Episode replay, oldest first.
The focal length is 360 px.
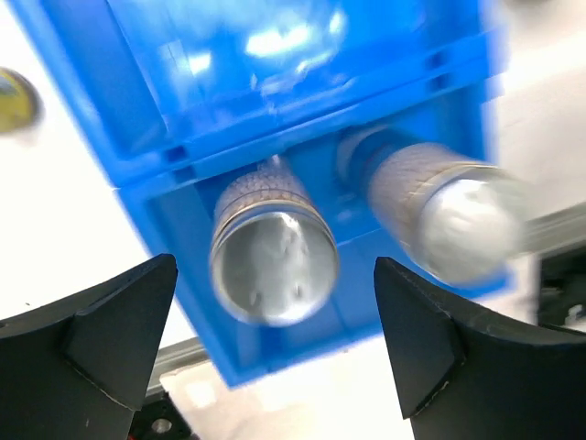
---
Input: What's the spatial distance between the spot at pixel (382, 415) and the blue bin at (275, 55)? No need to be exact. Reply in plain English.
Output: The estimated distance from the blue bin at (275, 55) to the spot at pixel (382, 415) is 43 cm.
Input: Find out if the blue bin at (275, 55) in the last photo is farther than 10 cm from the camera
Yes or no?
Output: yes
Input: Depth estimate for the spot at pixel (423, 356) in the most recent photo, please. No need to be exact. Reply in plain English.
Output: From the lens, the spot at pixel (423, 356) in the most recent photo is about 10 cm away.
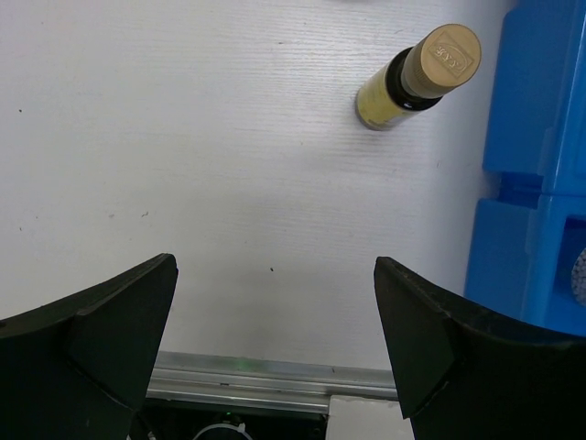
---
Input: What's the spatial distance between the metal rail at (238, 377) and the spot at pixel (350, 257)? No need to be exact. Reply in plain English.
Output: The distance separating the metal rail at (238, 377) and the spot at pixel (350, 257) is roughly 17 cm.
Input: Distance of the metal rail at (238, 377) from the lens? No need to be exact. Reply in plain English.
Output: The depth of the metal rail at (238, 377) is 37 cm.
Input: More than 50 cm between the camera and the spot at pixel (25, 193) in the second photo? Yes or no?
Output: no
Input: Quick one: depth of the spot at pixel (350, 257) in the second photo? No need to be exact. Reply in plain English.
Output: The depth of the spot at pixel (350, 257) in the second photo is 33 cm.
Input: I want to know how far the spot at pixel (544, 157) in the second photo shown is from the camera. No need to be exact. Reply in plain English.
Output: The spot at pixel (544, 157) in the second photo shown lies at roughly 22 cm from the camera.
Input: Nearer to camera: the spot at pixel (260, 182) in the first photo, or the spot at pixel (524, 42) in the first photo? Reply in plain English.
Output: Weighing the spot at pixel (260, 182) in the first photo against the spot at pixel (524, 42) in the first photo for camera distance, the nearer is the spot at pixel (260, 182) in the first photo.
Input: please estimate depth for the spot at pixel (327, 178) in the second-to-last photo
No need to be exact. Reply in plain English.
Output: The camera sees the spot at pixel (327, 178) in the second-to-last photo at a depth of 31 cm.
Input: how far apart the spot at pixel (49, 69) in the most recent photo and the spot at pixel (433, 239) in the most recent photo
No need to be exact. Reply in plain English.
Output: The spot at pixel (49, 69) in the most recent photo and the spot at pixel (433, 239) in the most recent photo are 38 cm apart.
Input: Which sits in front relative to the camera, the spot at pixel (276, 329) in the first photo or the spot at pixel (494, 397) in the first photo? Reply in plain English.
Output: Of the spot at pixel (276, 329) in the first photo and the spot at pixel (494, 397) in the first photo, the shallower in depth is the spot at pixel (494, 397) in the first photo.
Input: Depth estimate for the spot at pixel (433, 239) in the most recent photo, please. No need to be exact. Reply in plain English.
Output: From where the picture was taken, the spot at pixel (433, 239) in the most recent photo is about 33 cm away.
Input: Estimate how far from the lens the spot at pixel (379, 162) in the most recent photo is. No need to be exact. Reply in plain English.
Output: The estimated depth of the spot at pixel (379, 162) in the most recent photo from the camera is 32 cm.
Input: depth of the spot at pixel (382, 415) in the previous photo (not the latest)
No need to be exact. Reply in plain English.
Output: The estimated depth of the spot at pixel (382, 415) in the previous photo (not the latest) from the camera is 45 cm.
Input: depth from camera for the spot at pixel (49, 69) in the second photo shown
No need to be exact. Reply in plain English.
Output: The camera sees the spot at pixel (49, 69) in the second photo shown at a depth of 32 cm.
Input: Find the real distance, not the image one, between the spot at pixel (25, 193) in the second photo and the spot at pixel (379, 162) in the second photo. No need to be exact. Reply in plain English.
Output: In the real scene, the spot at pixel (25, 193) in the second photo and the spot at pixel (379, 162) in the second photo are separated by 33 cm, point to point.
